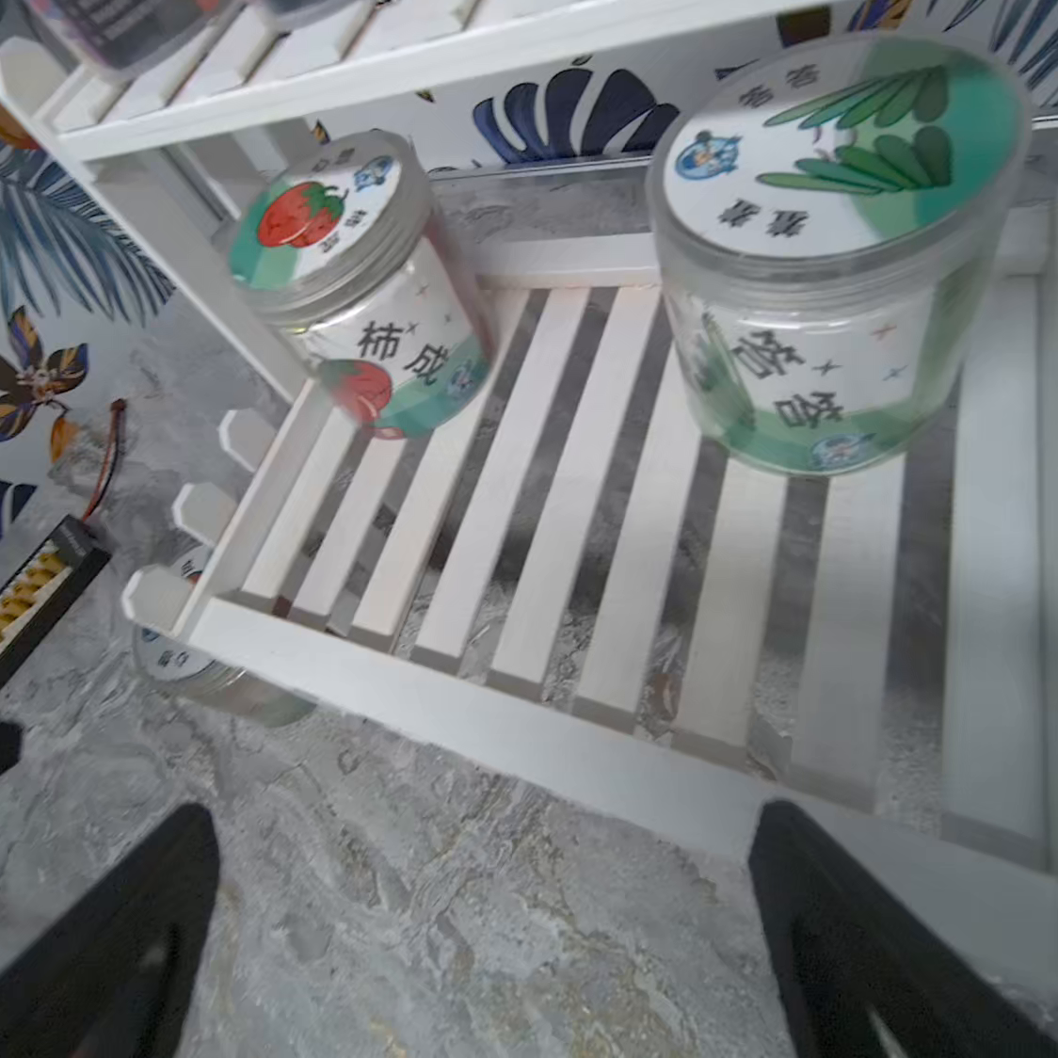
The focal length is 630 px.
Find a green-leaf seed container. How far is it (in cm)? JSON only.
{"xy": [837, 249], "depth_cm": 13.9}
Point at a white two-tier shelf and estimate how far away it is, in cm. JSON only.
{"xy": [643, 560], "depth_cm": 21.2}
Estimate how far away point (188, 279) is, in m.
0.25
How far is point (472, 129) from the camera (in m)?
0.60
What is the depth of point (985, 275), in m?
0.15
